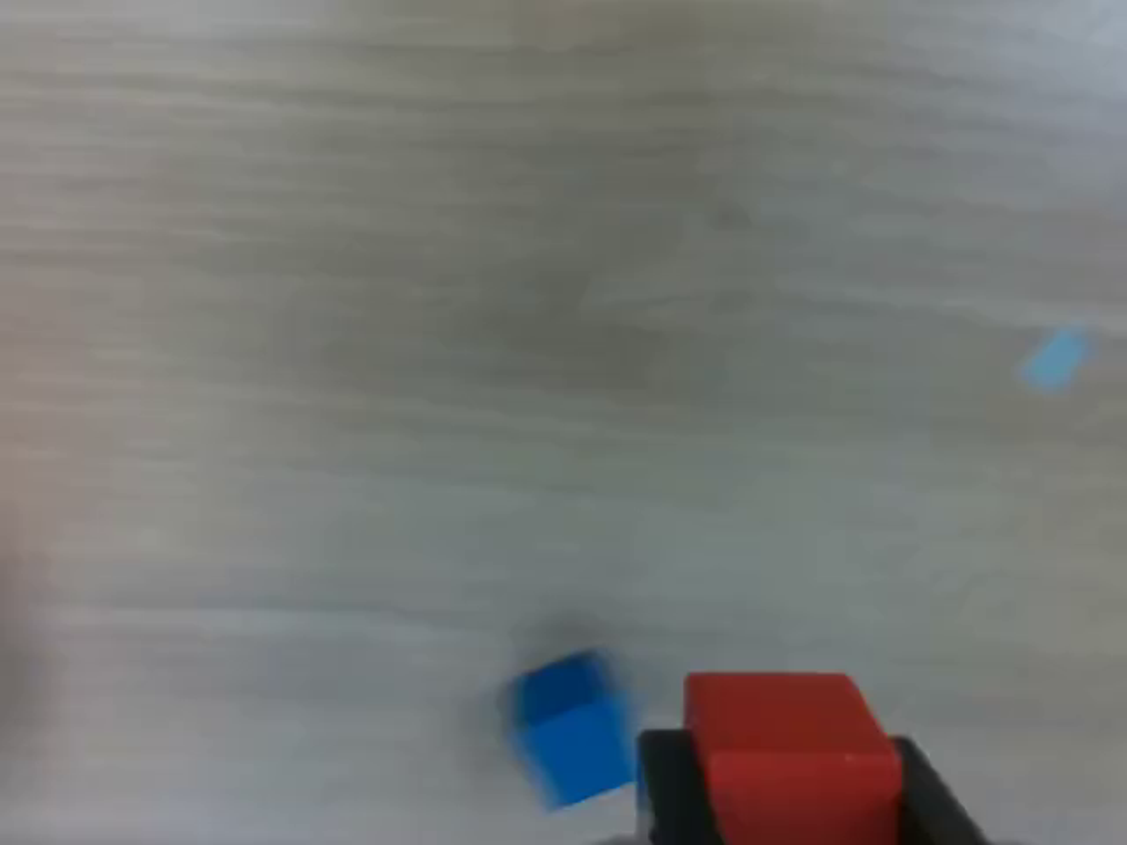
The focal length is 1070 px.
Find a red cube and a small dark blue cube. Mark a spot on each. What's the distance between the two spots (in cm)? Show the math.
Red cube: at (800, 766), depth: about 13.7 cm
Small dark blue cube: at (569, 708), depth: about 26.7 cm
Gap across the image: about 3.9 cm
Depth gap = 26.7 - 13.7 = 13.0 cm
Straight-line distance = sqrt(gap across the image^2 + depth gap^2) = sqrt(3.9^2 + 13.0^2) = 13.6 cm
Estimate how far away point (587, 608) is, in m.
0.28
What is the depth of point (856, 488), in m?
0.28
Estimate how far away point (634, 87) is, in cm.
24.1
